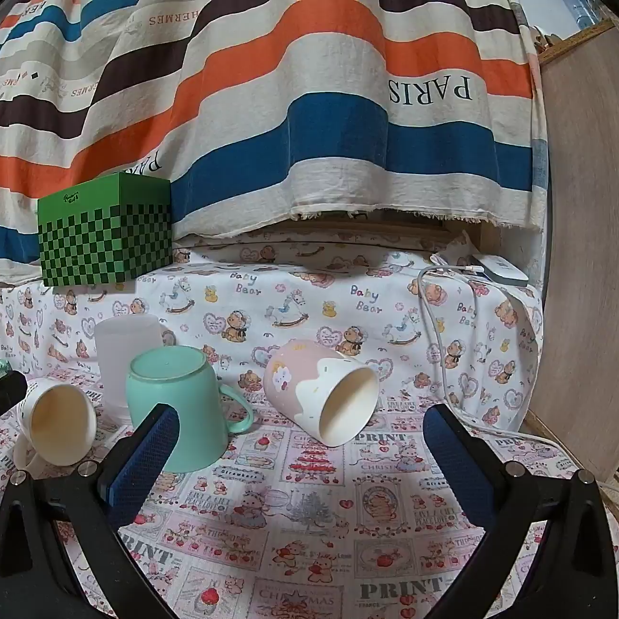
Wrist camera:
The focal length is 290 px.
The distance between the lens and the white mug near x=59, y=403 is 189 millimetres.
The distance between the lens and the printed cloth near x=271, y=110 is 258 millimetres.
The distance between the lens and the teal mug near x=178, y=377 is 206 millimetres.
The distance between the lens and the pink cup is 230 millimetres.
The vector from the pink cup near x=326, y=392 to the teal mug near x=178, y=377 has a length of 117 millimetres.
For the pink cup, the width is 75 millimetres.
